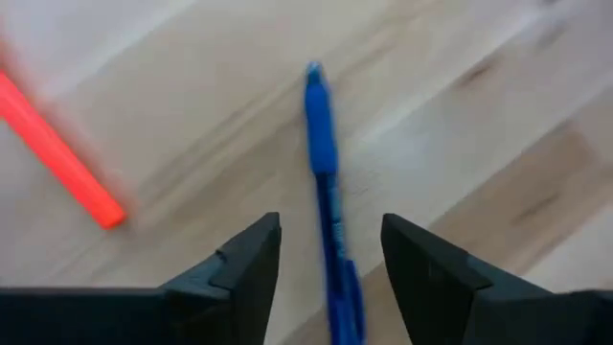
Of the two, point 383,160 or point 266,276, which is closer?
point 266,276

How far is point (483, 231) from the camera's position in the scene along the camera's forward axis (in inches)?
5.36

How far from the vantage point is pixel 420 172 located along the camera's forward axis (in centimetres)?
13.4

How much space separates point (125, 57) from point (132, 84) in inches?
0.44

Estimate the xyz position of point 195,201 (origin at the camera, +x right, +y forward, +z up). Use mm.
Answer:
(-46, 127, -11)

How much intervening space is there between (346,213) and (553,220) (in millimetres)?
95

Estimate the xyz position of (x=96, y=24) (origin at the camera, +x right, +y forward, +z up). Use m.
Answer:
(-0.085, 0.124, 0.061)

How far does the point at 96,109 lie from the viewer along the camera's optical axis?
12.4 cm

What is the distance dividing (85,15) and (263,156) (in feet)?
0.298

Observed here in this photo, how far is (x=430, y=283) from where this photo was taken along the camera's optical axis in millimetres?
72

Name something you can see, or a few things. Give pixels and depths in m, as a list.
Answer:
- orange pen [57, 144]: 0.120 m
- blue pen [326, 172]: 0.128 m

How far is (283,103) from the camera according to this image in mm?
129

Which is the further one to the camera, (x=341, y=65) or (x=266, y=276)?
(x=341, y=65)

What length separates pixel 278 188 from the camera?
129mm

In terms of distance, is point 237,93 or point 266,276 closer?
point 266,276

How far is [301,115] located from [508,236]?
0.106 metres

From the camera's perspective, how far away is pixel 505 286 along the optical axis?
5.9 cm

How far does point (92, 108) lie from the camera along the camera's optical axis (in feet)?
0.406
